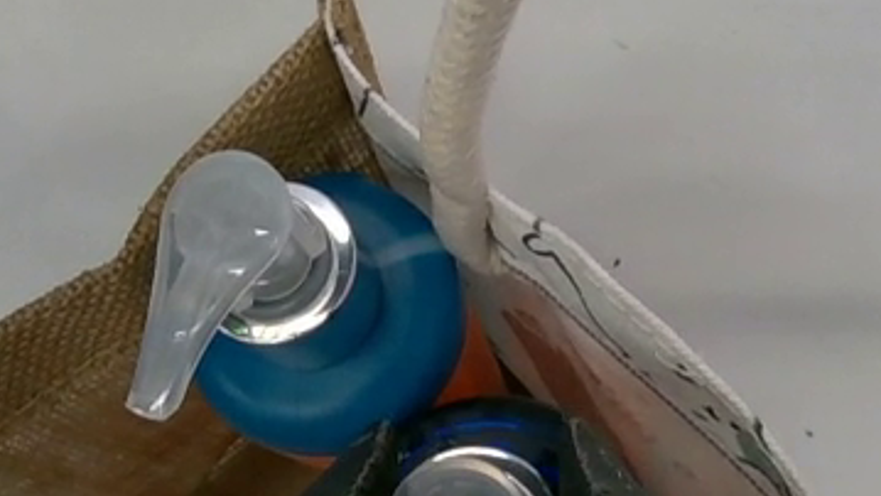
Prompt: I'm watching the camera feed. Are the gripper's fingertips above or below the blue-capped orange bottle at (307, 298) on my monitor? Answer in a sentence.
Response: The gripper's fingertips appear below the blue-capped orange bottle at (307, 298) in the frame.

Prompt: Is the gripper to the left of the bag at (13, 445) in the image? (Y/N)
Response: N.

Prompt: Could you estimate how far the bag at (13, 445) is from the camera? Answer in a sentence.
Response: The depth is 19.5 cm.

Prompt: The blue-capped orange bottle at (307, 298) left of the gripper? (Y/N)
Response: Y.

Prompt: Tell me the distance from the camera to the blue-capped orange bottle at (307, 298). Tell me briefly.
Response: 15.7 cm, roughly.

